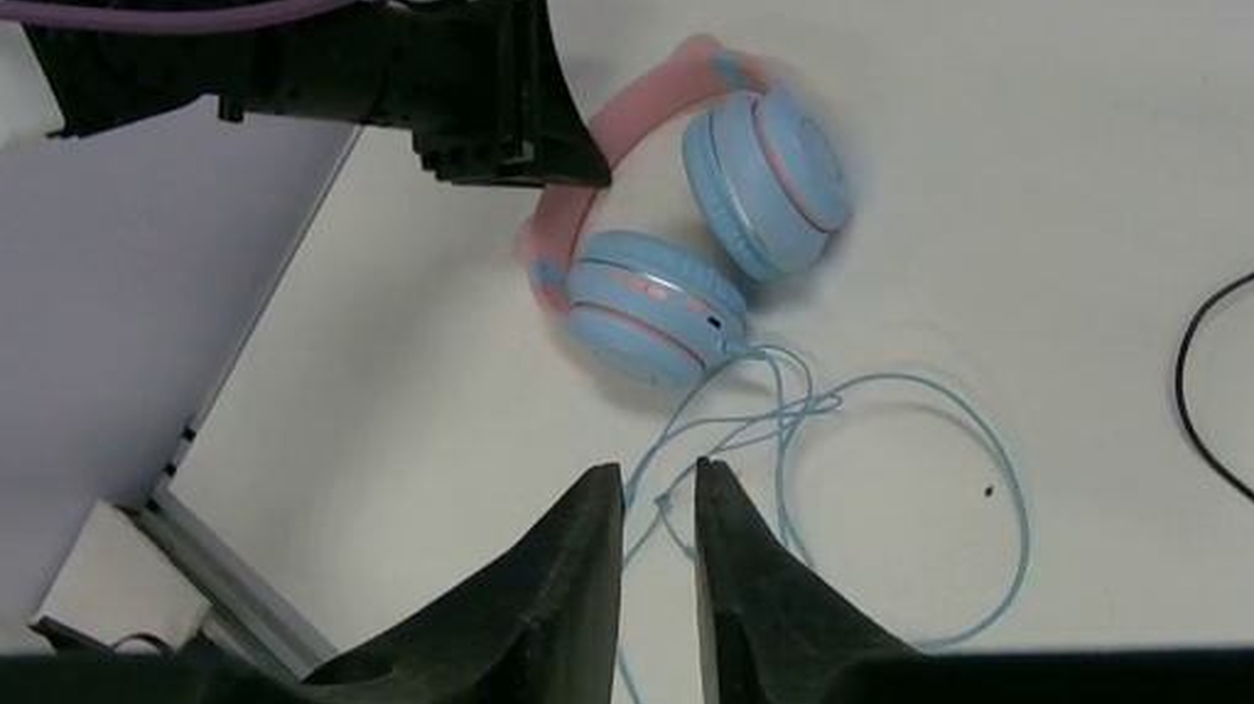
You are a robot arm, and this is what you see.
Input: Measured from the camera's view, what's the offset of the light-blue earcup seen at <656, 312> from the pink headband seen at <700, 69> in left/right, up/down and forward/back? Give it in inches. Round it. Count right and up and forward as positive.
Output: -1, -6, -4
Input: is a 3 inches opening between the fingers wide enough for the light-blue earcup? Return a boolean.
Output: True
